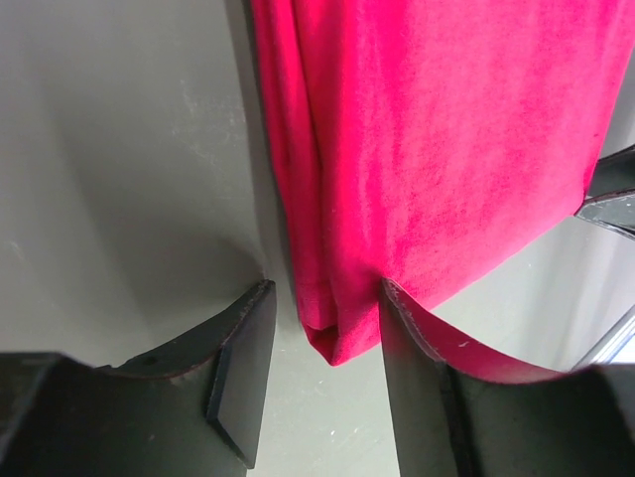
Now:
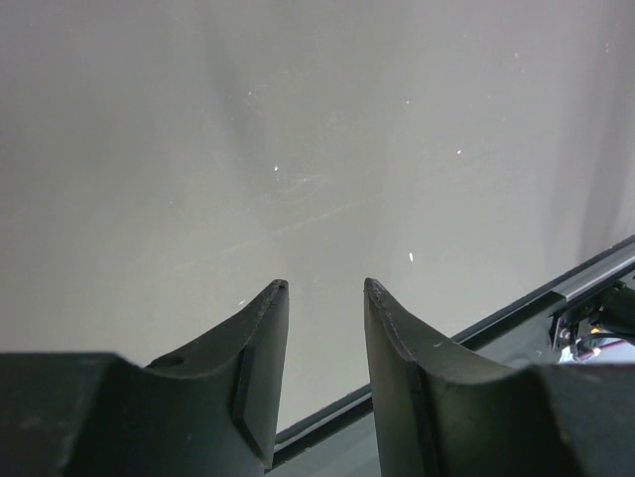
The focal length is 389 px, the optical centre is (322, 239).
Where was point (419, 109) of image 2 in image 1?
hidden
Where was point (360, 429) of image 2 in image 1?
out of view
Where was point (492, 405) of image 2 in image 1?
on the gripper
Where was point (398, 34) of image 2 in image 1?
hidden
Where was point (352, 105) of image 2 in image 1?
hidden
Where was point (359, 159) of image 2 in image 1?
hidden
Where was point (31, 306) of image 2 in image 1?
out of view
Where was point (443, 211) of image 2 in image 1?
hidden
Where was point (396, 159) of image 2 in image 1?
hidden
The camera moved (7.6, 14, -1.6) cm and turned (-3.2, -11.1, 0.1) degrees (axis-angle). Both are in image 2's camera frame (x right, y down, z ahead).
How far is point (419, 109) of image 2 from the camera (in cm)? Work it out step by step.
Match in image 1: hidden, so can't triangulate
Depth ≈ 26.4 cm
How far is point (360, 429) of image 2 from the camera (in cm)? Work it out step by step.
Match in image 1: out of view, so can't triangulate
Depth ≈ 38.0 cm
